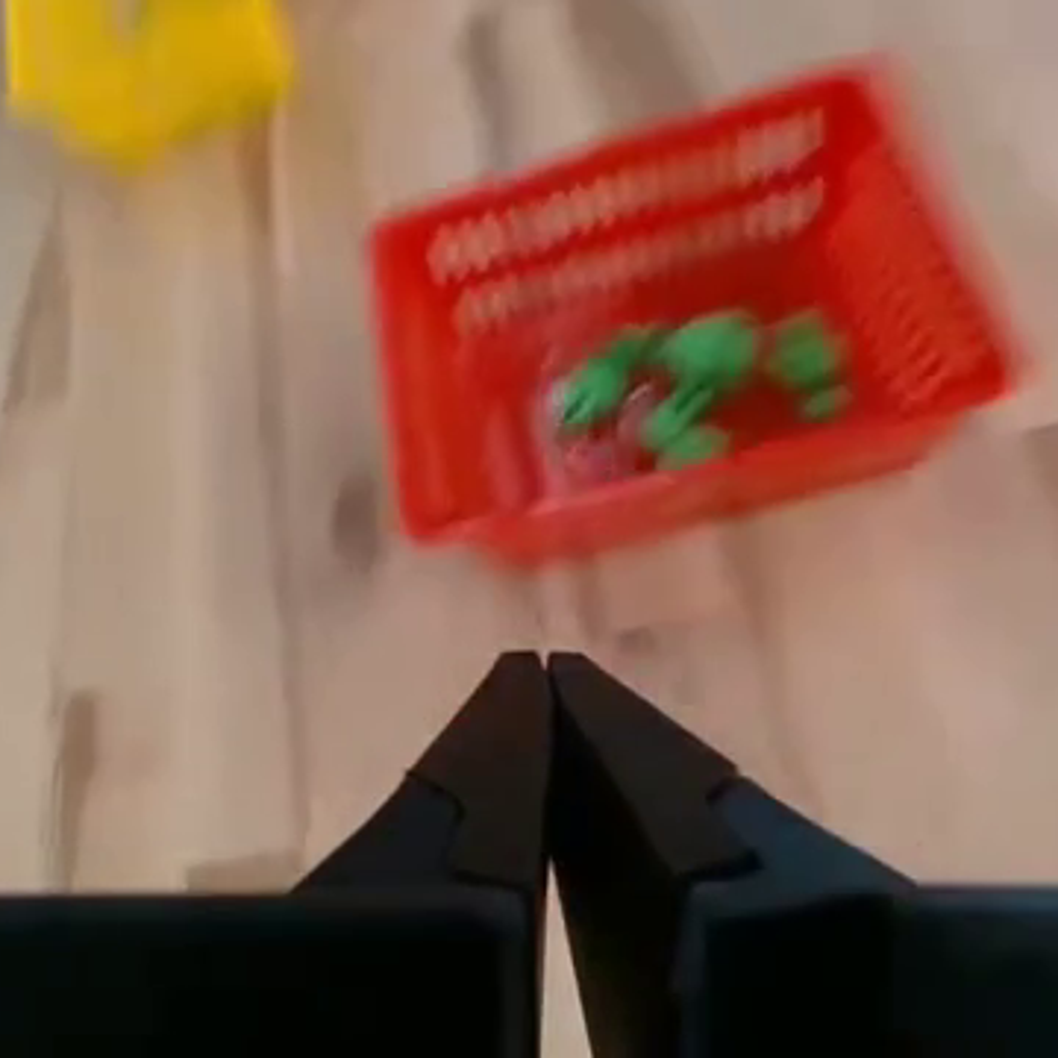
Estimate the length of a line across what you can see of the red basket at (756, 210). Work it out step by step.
Actual size ≈ 14.8 cm
Opposite edges: (393, 422), (947, 243)
Size in pixels = √((947 - 393)² + (422 - 243)²) = 582 px
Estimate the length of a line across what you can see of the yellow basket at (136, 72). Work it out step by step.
Actual size ≈ 10.9 cm
Opposite edges: (10, 82), (286, 82)
Size in pixels = 286 - 10 = 276 px
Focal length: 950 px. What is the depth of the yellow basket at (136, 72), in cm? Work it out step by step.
Distance = focal length × actual size / size in pixels = 950 × 10.9 / 276 = 37.5 cm
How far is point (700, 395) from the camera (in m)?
0.29
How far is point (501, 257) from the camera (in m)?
0.30
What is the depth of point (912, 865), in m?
0.23
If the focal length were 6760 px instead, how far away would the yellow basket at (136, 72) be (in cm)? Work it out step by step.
Distance = focal length × actual size / size in pixels = 6760 × 10.9 / 276 = 267.0 cm
